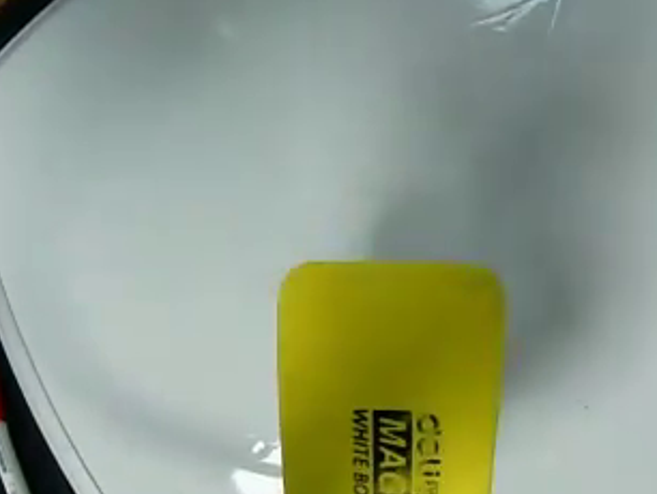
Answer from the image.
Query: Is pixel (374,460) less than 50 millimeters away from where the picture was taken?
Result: nope
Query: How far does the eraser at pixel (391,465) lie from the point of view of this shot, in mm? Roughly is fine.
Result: 89
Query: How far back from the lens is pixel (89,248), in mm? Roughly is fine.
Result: 199
